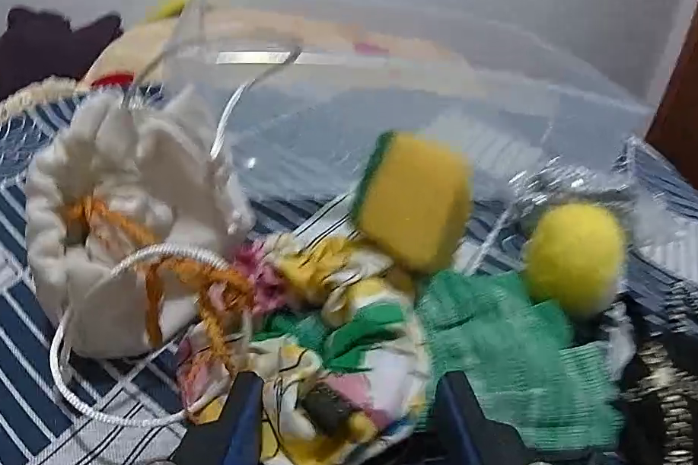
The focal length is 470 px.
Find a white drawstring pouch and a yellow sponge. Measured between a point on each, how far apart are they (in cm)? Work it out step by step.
White drawstring pouch: pixel (147, 160), depth ≈ 13.6 cm
Yellow sponge: pixel (413, 195), depth ≈ 14.3 cm
Offset in the image plane ≈ 8.5 cm
Depth offset = 14.3 − 13.6 = 0.7 cm
Total distance = √(offset in the image plane² + depth offset²) = √(8.5² + 0.7²) = 8.5 cm
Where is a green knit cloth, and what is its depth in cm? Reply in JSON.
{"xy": [519, 360], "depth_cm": 13.8}
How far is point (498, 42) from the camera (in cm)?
33.8
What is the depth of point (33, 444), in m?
0.11
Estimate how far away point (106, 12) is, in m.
1.21
